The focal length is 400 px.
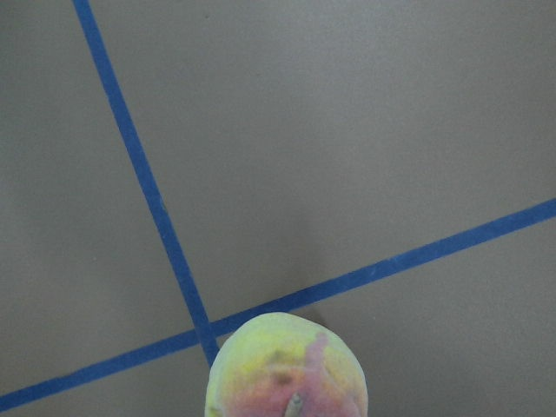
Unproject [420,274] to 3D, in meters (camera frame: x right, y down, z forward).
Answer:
(0.084, 0.040, 0.238)

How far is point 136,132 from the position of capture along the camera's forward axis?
25.9 centimetres

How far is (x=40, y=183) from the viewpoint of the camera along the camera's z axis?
0.869 ft

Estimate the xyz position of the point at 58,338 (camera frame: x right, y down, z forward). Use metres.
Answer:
(-0.144, 0.086, 0.262)

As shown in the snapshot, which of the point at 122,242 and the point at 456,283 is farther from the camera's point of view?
the point at 122,242

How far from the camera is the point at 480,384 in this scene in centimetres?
23.4

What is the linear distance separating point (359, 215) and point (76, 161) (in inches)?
7.30

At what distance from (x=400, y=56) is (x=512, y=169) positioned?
0.309 feet

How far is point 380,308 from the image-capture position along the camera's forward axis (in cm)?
24.0

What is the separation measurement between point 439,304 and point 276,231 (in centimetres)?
10.6

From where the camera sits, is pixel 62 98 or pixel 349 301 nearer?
pixel 349 301

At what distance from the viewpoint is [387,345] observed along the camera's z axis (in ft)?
0.786

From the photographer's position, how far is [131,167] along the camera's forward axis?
25.8 centimetres

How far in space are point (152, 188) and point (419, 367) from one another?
197 mm

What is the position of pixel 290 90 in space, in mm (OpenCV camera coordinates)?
(8, -72, 249)

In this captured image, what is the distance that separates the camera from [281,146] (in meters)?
0.249

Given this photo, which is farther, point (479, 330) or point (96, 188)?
point (96, 188)

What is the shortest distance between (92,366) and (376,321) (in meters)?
0.183

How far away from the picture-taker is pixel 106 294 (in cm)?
25.9

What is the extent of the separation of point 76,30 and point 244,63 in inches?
4.57

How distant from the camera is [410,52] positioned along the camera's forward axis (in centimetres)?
24.1
